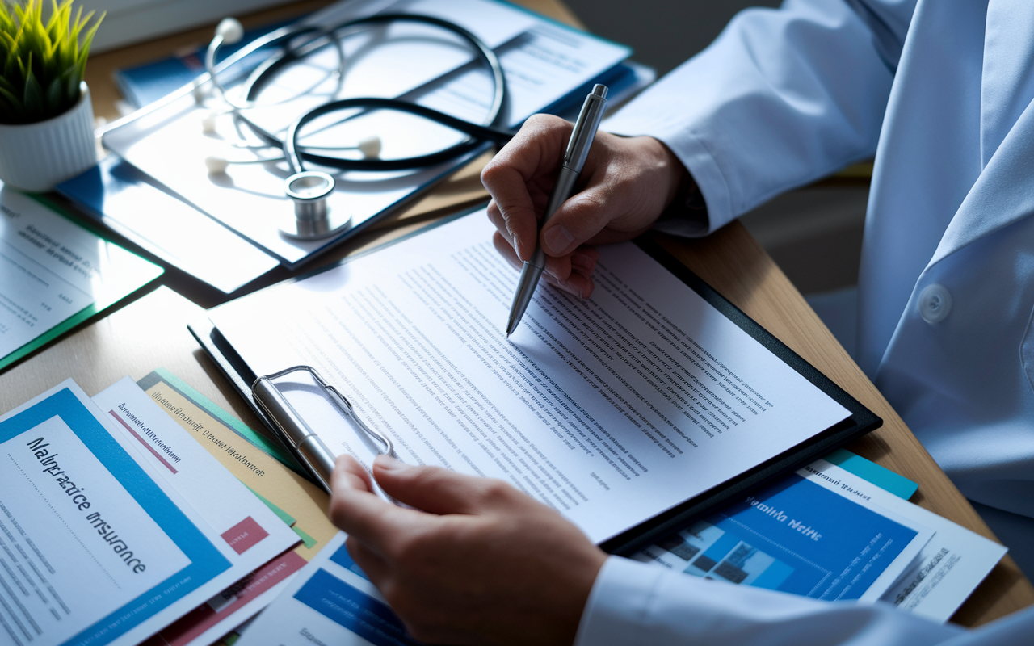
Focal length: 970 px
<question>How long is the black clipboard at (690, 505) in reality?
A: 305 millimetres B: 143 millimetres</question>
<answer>A: 305 millimetres</answer>
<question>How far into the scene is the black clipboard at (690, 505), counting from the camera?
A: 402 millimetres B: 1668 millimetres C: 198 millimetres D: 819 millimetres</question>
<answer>A: 402 millimetres</answer>
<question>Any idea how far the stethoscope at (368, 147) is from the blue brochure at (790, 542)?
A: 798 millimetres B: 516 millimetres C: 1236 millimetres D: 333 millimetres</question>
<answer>D: 333 millimetres</answer>
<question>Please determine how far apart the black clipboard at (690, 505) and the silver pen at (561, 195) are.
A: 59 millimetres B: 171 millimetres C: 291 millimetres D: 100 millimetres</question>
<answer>B: 171 millimetres</answer>
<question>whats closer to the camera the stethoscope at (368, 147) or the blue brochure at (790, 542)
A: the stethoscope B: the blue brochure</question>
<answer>B: the blue brochure</answer>
